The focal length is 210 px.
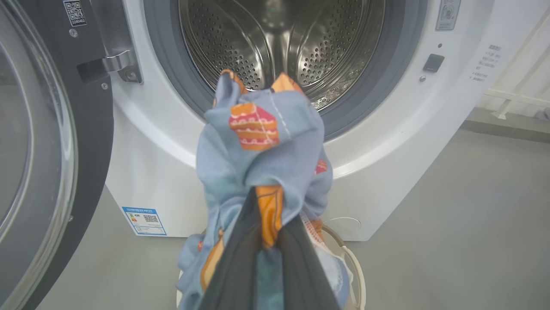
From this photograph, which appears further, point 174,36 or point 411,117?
point 411,117

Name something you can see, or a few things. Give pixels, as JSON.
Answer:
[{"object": "clothes", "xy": [262, 142]}]

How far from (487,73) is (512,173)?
40.77 inches

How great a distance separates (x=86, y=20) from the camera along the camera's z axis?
0.628 feet

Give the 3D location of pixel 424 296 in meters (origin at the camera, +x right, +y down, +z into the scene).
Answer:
(0.341, 0.331, 0.473)

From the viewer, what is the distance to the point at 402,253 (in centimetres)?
55.2

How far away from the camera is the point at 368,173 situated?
39.0 centimetres

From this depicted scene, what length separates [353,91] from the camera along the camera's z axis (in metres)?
0.327

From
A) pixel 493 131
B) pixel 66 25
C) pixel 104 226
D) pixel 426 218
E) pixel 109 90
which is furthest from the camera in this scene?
pixel 493 131

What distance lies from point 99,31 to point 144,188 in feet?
0.845

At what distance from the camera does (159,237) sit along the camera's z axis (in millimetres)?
497

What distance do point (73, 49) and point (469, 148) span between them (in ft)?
4.719

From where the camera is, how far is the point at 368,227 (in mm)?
516

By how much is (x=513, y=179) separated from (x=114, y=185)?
1.418 meters

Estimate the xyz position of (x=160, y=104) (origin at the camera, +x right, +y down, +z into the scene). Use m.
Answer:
(-0.159, -0.065, 0.290)

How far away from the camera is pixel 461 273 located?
0.526 metres

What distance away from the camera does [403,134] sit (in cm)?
34.2

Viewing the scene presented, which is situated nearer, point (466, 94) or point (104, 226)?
point (466, 94)
